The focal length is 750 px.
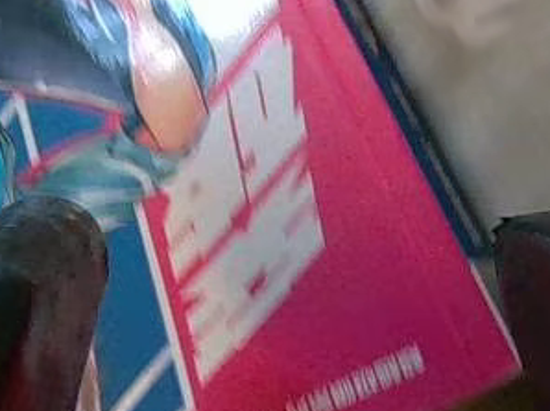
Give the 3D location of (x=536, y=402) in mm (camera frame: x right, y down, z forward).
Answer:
(34, 26, 97)

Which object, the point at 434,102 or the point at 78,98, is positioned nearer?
the point at 434,102

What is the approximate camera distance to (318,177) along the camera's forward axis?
4.78 inches

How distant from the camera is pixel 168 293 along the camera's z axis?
0.130 m

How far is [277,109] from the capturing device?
0.129 metres

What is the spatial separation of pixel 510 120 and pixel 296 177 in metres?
0.036

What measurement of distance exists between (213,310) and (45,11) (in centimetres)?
8.3

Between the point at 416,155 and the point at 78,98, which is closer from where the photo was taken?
the point at 416,155

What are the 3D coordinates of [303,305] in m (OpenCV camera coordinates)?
(0.004, 0.016, 0.117)

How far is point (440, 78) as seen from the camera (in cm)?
11.7

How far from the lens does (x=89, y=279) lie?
96mm

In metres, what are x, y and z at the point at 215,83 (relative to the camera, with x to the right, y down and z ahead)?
(-0.012, -0.023, 0.137)

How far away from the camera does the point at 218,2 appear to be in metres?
0.141

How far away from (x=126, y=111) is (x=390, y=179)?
2.29 inches

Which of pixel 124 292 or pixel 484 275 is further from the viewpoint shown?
pixel 124 292

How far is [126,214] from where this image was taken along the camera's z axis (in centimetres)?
13.9

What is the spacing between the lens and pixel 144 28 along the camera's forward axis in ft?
0.488

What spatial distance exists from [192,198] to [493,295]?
5.6 cm

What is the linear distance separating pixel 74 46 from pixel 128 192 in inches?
1.52

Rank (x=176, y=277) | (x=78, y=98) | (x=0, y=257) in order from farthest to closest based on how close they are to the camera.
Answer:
1. (x=78, y=98)
2. (x=176, y=277)
3. (x=0, y=257)

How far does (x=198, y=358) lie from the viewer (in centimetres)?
12.3

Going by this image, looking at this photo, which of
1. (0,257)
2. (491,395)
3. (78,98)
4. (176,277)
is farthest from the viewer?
(78,98)

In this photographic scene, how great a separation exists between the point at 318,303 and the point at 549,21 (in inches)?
2.20
